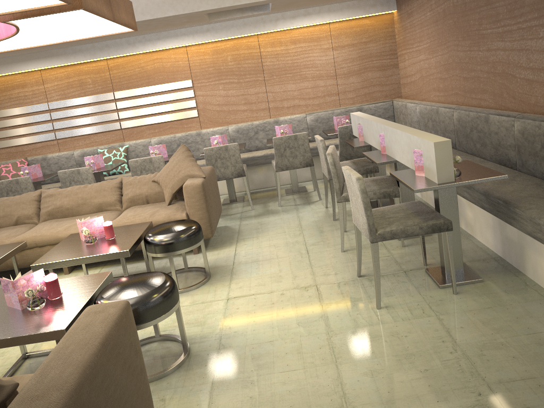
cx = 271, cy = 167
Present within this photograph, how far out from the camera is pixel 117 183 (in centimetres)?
447

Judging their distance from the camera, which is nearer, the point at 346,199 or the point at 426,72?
the point at 346,199

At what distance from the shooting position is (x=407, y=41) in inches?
229

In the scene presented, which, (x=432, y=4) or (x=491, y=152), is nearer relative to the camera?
(x=491, y=152)

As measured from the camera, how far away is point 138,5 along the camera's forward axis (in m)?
4.93

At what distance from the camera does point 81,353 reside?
1.43m

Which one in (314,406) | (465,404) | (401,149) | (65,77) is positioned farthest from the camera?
(65,77)

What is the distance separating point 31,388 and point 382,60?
5.85m

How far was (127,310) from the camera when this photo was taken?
1.73 m

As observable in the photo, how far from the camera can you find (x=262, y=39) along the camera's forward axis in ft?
20.5

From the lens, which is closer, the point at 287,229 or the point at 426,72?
the point at 287,229

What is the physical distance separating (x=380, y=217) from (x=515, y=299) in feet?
2.70

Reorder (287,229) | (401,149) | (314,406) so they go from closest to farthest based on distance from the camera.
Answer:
(314,406)
(401,149)
(287,229)

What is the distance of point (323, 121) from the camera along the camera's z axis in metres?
6.29

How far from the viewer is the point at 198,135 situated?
6289 mm

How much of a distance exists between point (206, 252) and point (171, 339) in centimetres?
139

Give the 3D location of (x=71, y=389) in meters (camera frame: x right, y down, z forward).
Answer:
(-0.54, 0.60, 1.27)

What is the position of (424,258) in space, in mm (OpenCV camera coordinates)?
(998, 600, 3080)

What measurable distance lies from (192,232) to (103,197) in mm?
1501

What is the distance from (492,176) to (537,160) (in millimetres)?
708

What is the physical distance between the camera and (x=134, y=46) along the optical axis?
6.07 m

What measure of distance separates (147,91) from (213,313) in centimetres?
414

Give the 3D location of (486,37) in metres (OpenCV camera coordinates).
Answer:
(1.74, -1.05, 3.79)
